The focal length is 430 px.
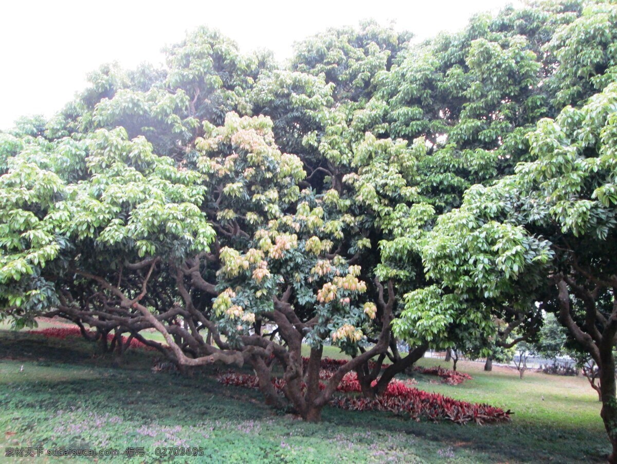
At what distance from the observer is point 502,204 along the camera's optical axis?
6.29 metres

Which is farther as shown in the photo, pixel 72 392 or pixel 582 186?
pixel 72 392

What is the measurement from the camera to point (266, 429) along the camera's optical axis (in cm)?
872

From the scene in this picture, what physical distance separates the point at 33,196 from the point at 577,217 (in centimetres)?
759

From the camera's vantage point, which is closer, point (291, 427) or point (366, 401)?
point (291, 427)

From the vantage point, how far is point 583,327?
12.1m

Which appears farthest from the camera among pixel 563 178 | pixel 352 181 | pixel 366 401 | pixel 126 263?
pixel 366 401

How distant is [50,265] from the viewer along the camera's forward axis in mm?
6859

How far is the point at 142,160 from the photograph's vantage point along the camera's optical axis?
26.1 feet

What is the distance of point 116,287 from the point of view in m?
9.98

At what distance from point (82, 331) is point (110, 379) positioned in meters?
5.18

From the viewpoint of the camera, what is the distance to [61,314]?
421 inches

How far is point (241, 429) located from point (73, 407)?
11.3 feet

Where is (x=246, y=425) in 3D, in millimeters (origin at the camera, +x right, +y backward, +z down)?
(-1308, -8922, 4042)

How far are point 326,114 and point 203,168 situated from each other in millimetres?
3265

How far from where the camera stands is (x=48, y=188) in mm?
6496

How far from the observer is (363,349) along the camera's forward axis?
953cm

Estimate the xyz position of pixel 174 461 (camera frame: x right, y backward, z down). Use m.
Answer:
(-2.08, -6.61, 3.56)

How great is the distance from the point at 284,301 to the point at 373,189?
3.08 m

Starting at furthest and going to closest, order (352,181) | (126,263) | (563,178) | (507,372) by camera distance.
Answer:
(507,372) > (352,181) > (126,263) > (563,178)

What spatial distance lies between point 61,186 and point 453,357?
23.5m

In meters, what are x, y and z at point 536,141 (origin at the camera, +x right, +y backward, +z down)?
(3.15, -5.89, -1.26)

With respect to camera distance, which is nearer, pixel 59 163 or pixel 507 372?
pixel 59 163
